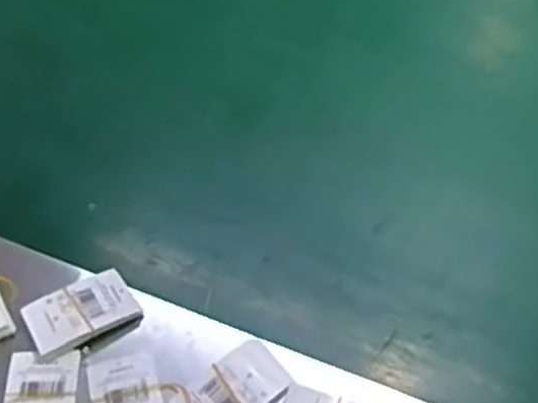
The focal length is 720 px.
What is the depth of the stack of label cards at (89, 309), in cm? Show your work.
Edge pixels: (29, 335), (129, 289)
Actual size ≈ 8.6 cm
Size in the image = sqrt((129 - 29)^2 + (335 - 289)^2) = 110 px
Distance from the camera = focal length * actual size / size in the image = 720 * 8.6 / 110 = 56.3 cm
